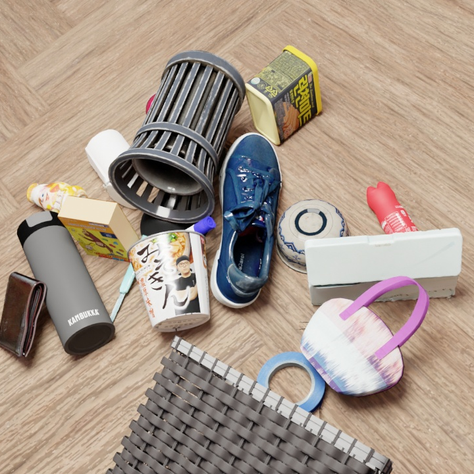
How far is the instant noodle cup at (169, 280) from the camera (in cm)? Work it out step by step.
Endpoints: (169, 230), (169, 332)
Actual span ≈ 15.2 cm
Span in pixels = 332 - 230 = 102 px
Focal length ≈ 600 px
Distance = focal length * actual span / span in pixels = 600 * 15.2 / 102 = 89.4 cm
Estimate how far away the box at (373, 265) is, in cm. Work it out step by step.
Endpoints: (306, 272), (461, 261)
Actual span ≈ 21.0 cm
Span in pixels = sqrt((461 - 306)^2 + (272 - 261)^2) = 155 px
Distance = focal length * actual span / span in pixels = 600 * 21.0 / 155 = 81.3 cm
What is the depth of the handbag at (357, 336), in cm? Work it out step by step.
Endpoints: (305, 328), (418, 328)
Actual span ≈ 14.8 cm
Span in pixels = 418 - 305 = 113 px
Distance = focal length * actual span / span in pixels = 600 * 14.8 / 113 = 78.6 cm
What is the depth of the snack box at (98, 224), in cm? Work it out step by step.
Endpoints: (60, 221), (137, 235)
Actual span ≈ 12.6 cm
Span in pixels = sqrt((137 - 60)^2 + (235 - 221)^2) = 78 px
Distance = focal length * actual span / span in pixels = 600 * 12.6 / 78 = 96.9 cm
